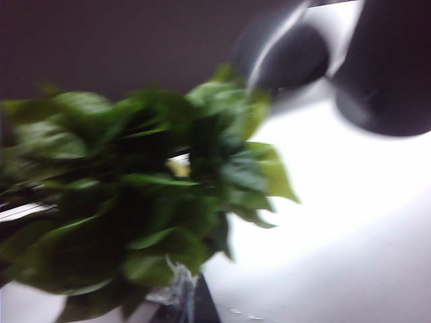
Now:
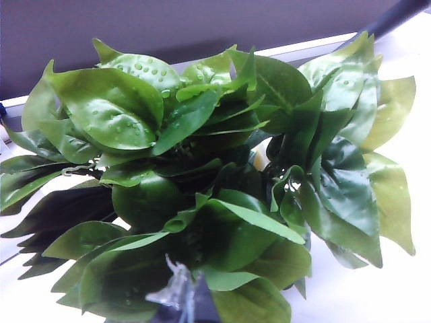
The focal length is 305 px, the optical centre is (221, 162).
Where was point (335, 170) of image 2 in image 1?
[229, 156]
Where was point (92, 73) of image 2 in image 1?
[38, 102]
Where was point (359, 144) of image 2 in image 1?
[246, 135]
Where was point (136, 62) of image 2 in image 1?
[72, 96]
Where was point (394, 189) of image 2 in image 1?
[275, 163]
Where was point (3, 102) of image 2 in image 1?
out of view
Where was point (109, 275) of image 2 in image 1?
[55, 254]
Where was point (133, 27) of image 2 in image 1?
hidden
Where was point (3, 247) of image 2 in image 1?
out of view
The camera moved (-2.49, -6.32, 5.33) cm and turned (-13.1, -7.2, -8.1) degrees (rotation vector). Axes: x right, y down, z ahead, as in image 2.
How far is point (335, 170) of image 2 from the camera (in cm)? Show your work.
Same point in image 1: (229, 156)
Lens distortion: small
With the camera's turn undone = (229, 156) rotated by (13.1, 7.2, 8.1) degrees = (274, 88)
Disparity in y = 88 - 170 = -82 px
Pixels from centre = 88 - 162 = -74 px
Depth = (focal length × move down - pixels from centre × move ahead) / disparity = (305 × (-6.32) - (-74) × 5.33) / (-82) = (-1927.6 - (-394.42)) / (-82) = -1533.18 / (-82) = 18.7 cm
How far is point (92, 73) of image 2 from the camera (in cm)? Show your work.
Same point in image 1: (38, 102)
Lens distortion: small
With the camera's turn undone = (38, 102) rotated by (13.1, 7.2, 8.1) degrees = (89, 8)
Disparity in y = 8 - 73 = -65 px
Pixels from centre = 8 - 162 = -154 px
Depth = (focal length × move down - pixels from centre × move ahead) / disparity = (305 × (-6.32) - (-154) × 5.33) / (-65) = (-1927.6 - (-820.82)) / (-65) = -1106.78 / (-65) = 17.0 cm
